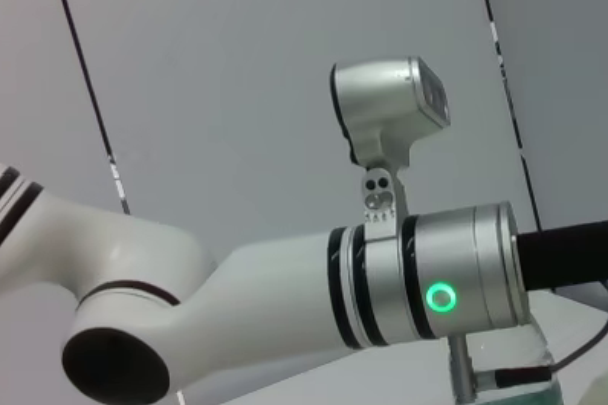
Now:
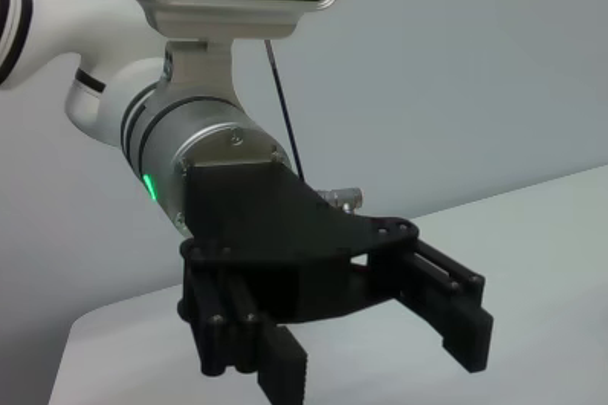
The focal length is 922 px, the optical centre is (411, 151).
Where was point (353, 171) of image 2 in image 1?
hidden
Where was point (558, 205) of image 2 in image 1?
[411, 360]
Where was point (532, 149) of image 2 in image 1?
hidden
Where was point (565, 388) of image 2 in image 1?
out of view
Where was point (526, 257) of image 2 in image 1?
out of view
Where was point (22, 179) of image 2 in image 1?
out of view
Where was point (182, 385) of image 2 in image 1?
out of view
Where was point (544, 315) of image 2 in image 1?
out of view
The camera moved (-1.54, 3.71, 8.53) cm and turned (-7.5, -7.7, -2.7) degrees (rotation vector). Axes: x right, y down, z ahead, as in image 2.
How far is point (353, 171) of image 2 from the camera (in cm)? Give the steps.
Same point in image 1: hidden, so can't triangulate
Depth ≈ 83.3 cm
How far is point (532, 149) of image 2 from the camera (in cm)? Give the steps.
Same point in image 1: hidden, so can't triangulate
Depth ≈ 86.3 cm
